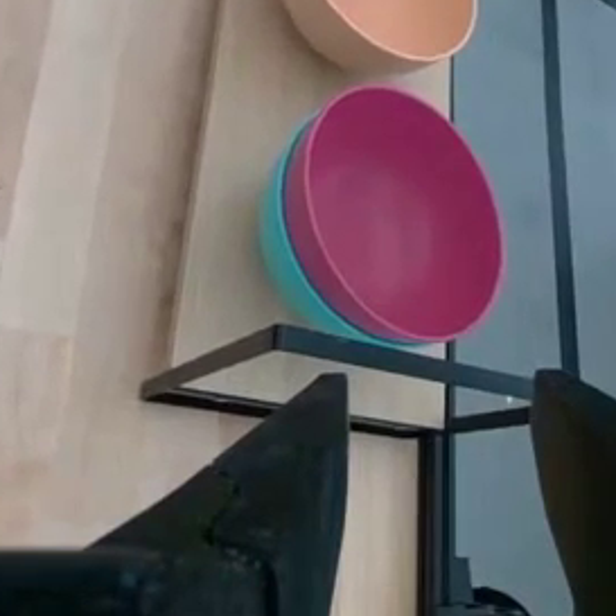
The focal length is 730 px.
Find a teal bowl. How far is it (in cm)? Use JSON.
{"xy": [305, 303], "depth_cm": 39.6}
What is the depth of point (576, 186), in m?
2.156
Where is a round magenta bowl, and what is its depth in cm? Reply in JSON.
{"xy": [396, 233], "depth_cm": 45.8}
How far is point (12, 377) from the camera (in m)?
0.398
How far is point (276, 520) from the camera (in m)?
0.063
